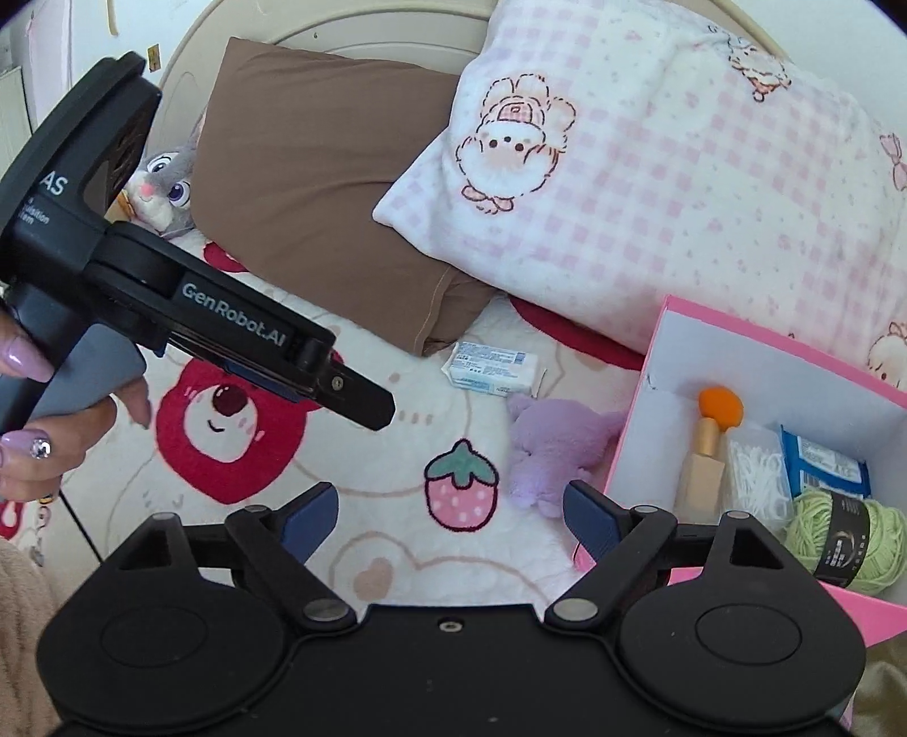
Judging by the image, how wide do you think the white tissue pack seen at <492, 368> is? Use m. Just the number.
0.045
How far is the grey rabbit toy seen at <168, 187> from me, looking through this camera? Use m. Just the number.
0.619
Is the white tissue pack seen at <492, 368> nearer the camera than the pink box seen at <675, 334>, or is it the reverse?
pink box
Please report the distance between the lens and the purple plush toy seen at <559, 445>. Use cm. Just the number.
31.5
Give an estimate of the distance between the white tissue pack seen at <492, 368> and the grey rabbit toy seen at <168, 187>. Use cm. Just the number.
73.9
